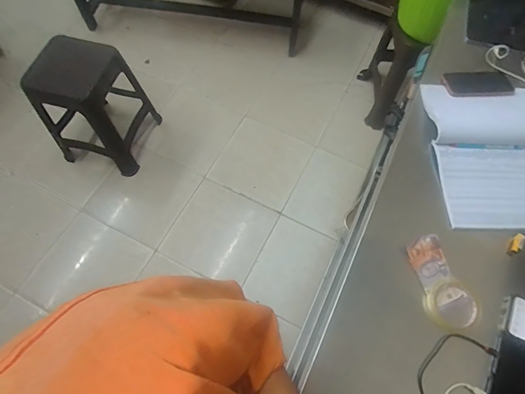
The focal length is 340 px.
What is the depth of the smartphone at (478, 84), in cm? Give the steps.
Edge pixels: (443, 85), (511, 83)
Real size parallel to the image plane: about 16.7 cm
Apparent size = sqrt((511 - 443)^2 + (85 - 83)^2) = 68 px
Distance = focal length * real size / apparent size = 340 * 16.7 / 68 = 83.5 cm
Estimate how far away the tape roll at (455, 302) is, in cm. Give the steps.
Edge pixels: (435, 287), (469, 326)
Real size parallel to the image plane: about 9.7 cm
Apparent size = sqrt((469 - 435)^2 + (326 - 287)^2) = 52 px
Distance = focal length * real size / apparent size = 340 * 9.7 / 52 = 63.4 cm
